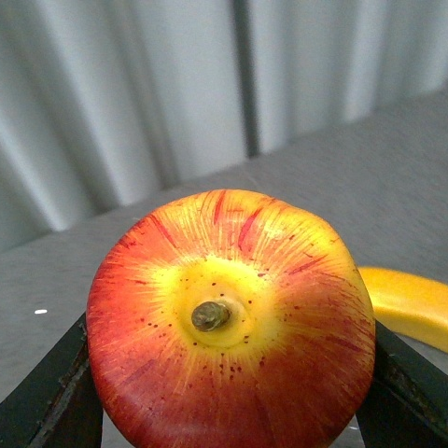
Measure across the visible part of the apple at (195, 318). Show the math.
Physical span ≈ 5.8 cm
Endpoints: (87, 318), (373, 318)
Apparent span = 373 − 87 = 286 px
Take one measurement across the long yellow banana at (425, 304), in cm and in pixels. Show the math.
Physical span ≈ 4.0 cm
Endpoints: (411, 336), (436, 281)
Apparent span = √((436 − 411)² + (336 − 281)²) = 60 px
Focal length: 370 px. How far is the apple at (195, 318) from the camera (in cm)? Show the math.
Distance from the camera = focal length × physical span / apparent span = 370 × 5.8 / 286 = 7.5 cm
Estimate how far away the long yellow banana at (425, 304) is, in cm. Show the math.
Distance from the camera = focal length × physical span / apparent span = 370 × 4.0 / 60 = 24.7 cm
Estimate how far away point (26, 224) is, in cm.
43.4
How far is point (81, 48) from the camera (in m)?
0.32
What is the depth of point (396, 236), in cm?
32.2
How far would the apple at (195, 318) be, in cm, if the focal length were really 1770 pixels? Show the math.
Distance from the camera = focal length × physical span / apparent span = 1770 × 5.8 / 286 = 35.9 cm
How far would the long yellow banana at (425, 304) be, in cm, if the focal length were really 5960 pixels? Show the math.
Distance from the camera = focal length × physical span / apparent span = 5960 × 4.0 / 60 = 397.3 cm
